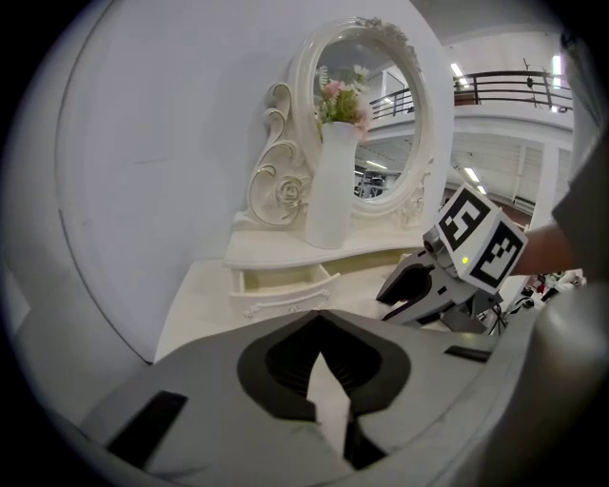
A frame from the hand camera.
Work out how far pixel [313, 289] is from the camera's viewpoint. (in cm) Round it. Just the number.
21
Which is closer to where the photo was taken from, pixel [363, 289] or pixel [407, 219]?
pixel [363, 289]
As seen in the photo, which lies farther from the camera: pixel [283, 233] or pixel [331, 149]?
pixel [283, 233]
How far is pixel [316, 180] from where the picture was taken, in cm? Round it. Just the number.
26
